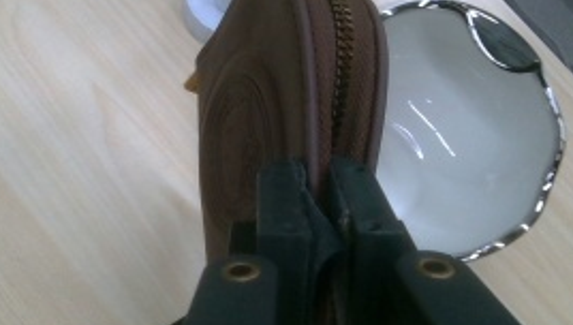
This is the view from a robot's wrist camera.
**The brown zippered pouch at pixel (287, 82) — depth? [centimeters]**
~11.2 cm

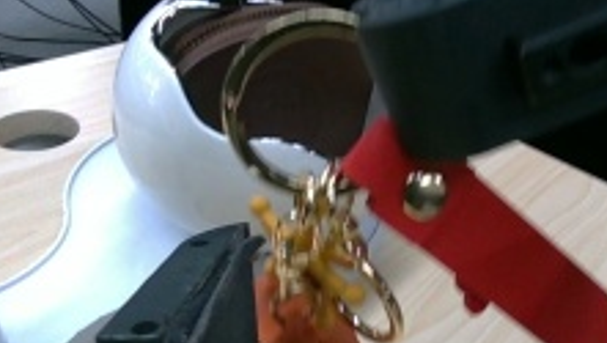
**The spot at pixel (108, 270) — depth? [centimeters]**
~27.5 cm

